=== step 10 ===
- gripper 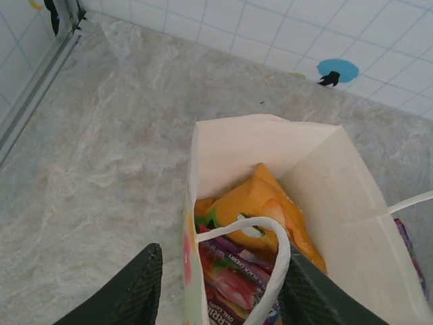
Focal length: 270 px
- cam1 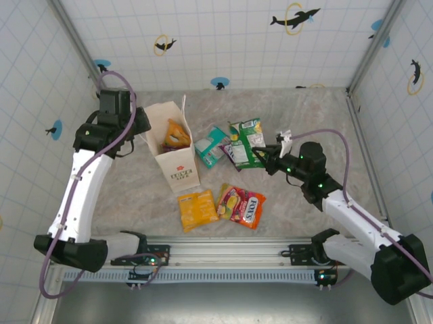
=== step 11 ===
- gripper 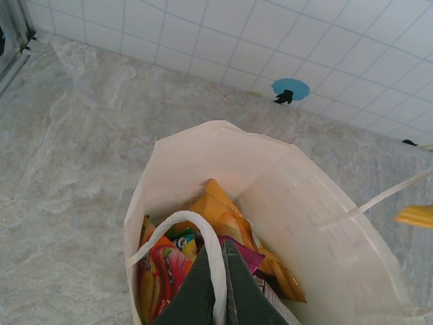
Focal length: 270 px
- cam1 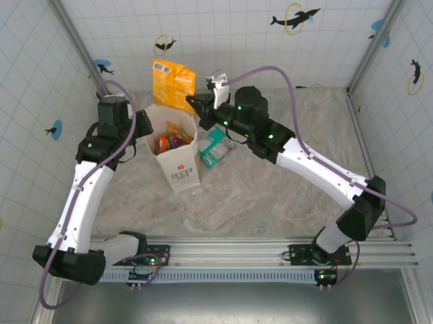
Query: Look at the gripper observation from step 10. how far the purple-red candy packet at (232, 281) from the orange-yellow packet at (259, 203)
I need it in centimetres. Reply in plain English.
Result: I get 9.3 cm.
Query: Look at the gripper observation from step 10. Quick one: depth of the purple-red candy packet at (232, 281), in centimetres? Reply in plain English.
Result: I'd estimate 29.2 cm.
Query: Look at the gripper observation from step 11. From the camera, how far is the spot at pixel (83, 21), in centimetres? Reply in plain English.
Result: Close to 51.1 cm.
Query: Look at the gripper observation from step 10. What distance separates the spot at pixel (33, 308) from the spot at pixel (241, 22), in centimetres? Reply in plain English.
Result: 56.9 cm or so.
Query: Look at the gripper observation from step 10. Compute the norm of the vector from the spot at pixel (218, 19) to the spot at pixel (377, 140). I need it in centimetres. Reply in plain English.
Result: Somewhere around 41.0 cm.
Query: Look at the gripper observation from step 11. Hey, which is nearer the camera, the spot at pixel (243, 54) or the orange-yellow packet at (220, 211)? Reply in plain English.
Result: The orange-yellow packet at (220, 211) is the nearer one.
